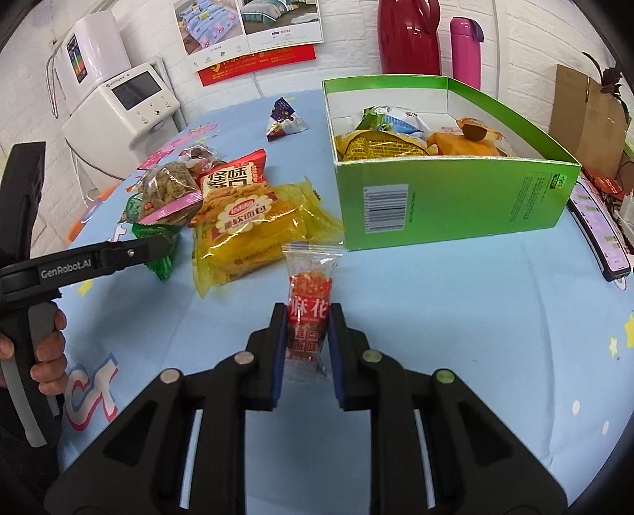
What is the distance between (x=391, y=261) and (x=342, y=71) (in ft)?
1.861

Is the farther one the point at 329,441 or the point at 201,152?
the point at 201,152

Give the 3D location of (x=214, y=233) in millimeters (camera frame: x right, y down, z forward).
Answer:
(-61, -10, 153)

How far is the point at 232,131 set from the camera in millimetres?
425

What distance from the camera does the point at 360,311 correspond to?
139mm

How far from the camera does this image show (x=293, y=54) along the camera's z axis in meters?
0.468

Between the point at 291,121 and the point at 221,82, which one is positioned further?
the point at 221,82

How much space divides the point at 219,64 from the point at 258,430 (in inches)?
30.70

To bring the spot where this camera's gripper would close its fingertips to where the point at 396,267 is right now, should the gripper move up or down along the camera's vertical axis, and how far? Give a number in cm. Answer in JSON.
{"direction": "up", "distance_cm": 2.4}

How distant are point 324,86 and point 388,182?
0.266 m

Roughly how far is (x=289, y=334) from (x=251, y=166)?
0.589 ft

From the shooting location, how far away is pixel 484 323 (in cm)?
11.2

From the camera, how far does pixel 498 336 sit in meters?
0.104

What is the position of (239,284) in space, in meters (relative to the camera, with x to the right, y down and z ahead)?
(-0.048, 0.026, 0.170)

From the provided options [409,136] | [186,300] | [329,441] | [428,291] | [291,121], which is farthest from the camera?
[291,121]

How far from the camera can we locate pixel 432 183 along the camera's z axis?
0.121 meters

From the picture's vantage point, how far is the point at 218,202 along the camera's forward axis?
193 mm

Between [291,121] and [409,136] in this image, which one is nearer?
[409,136]

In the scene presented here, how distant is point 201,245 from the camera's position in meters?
0.152

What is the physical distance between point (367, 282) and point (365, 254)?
0.023 meters

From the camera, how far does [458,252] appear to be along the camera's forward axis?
0.488 ft

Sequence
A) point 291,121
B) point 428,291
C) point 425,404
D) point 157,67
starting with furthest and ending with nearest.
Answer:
point 157,67 > point 291,121 > point 428,291 > point 425,404

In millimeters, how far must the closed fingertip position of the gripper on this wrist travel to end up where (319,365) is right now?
28

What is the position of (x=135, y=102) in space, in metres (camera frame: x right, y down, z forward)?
(-0.491, -0.423, 0.476)

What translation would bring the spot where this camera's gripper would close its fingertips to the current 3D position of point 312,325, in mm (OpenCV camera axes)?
(2, -1, -20)

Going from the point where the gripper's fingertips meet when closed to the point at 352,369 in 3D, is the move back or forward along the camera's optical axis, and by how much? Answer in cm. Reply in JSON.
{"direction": "back", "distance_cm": 5.5}

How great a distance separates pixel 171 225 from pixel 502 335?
0.287 m
